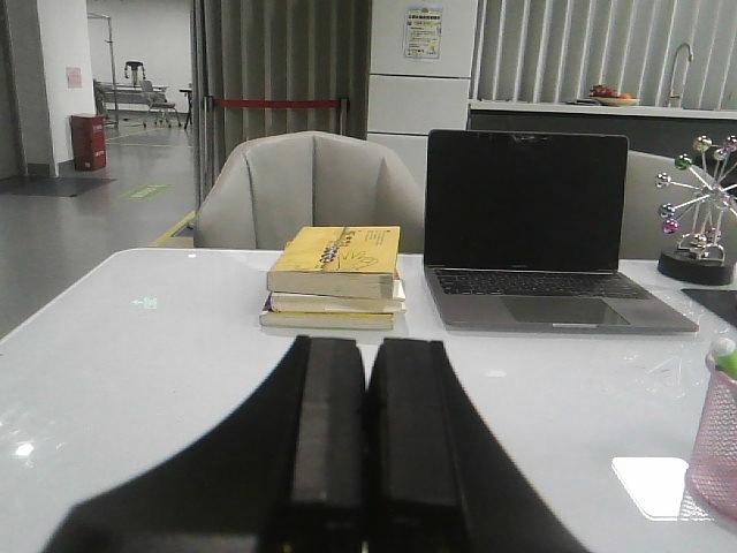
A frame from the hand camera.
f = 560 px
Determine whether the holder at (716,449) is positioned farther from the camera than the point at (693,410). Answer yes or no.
No.
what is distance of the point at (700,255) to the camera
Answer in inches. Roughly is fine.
34
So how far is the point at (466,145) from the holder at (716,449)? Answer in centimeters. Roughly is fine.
54
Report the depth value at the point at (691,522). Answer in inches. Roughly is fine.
15
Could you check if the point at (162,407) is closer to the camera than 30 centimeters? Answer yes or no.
No.
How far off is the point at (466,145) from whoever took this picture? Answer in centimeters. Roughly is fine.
83
